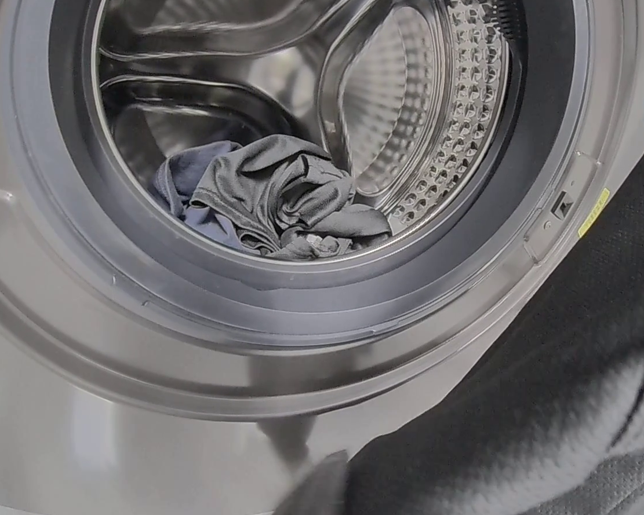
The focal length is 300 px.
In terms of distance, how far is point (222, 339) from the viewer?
0.555 ft

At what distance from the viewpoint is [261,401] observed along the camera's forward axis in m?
0.201

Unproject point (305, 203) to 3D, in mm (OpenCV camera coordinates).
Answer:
(-16, -52, 292)

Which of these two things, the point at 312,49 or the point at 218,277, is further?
the point at 312,49

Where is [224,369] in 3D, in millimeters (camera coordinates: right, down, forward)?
(-62, 67, 179)

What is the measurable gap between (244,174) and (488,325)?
27.8cm

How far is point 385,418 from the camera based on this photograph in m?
0.262

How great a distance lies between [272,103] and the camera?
0.373 m

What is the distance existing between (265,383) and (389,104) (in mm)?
437

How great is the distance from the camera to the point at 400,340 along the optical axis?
22.8 cm

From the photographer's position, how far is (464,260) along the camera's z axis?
0.674ft

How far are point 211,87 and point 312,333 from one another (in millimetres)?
332

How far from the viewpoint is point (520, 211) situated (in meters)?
0.194

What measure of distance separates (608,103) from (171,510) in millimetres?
559

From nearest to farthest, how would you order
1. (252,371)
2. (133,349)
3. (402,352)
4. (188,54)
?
(133,349) < (252,371) < (402,352) < (188,54)

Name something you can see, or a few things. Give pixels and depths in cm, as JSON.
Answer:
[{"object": "drum", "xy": [297, 23], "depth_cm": 32.7}]

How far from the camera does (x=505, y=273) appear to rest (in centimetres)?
22.2

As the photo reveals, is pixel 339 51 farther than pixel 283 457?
Yes
